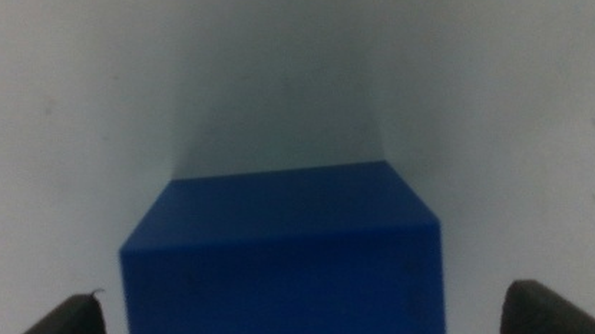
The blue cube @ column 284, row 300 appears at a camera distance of 104 millimetres.
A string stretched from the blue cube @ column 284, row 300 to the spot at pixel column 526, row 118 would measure 79 millimetres.
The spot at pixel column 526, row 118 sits 151 millimetres from the camera.
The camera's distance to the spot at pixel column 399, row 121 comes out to 150 millimetres.
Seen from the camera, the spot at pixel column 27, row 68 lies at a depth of 144 millimetres.
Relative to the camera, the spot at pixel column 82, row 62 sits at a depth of 144 millimetres.
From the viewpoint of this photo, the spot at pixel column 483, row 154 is 152 millimetres away.
